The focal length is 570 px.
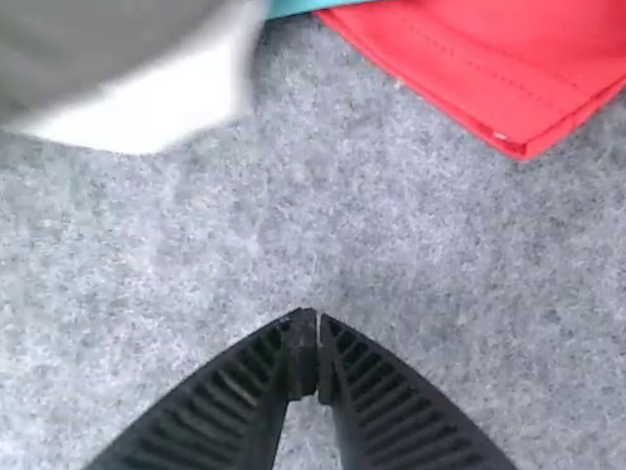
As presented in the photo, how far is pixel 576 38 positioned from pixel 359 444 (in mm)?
100

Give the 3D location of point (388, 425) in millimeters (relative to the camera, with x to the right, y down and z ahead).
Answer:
(12, 31, 93)

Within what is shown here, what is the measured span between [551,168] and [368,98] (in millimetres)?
49

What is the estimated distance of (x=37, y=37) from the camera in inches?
5.53

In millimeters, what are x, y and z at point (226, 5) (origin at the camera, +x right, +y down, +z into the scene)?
(-21, -55, 138)

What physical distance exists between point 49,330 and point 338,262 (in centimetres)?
7.1

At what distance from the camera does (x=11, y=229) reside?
0.478 feet

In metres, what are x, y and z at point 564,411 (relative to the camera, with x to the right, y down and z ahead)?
(0.060, 0.042, 0.132)

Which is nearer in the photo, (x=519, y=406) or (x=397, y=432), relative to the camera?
(x=397, y=432)

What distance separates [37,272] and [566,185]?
0.431 ft

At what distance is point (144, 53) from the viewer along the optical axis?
142mm

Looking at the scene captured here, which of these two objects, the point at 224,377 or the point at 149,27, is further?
the point at 149,27

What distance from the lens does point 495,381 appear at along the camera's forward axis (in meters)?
0.134

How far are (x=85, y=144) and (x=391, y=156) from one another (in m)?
0.076

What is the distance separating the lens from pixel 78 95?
0.483ft

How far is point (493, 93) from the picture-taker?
132mm

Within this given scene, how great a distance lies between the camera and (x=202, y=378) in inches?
4.08

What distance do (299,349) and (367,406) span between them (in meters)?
0.022

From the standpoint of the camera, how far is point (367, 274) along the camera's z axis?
0.454ft

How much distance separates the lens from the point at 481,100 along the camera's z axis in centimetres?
13.3

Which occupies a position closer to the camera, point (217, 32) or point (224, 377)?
point (224, 377)
